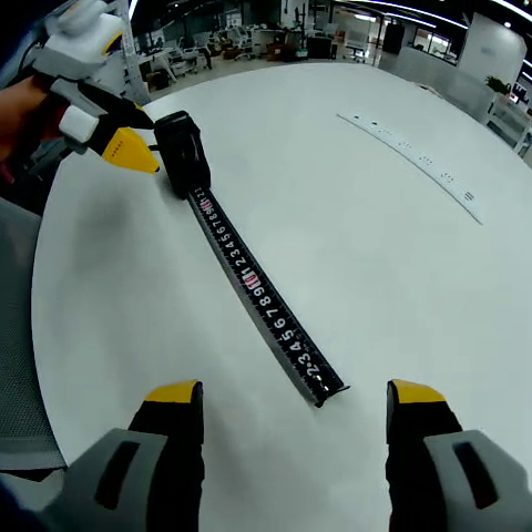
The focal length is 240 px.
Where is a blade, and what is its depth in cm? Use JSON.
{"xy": [261, 293], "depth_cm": 17.4}
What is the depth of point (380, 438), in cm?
13.6
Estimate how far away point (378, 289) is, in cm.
19.2
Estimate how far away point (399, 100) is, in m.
0.44
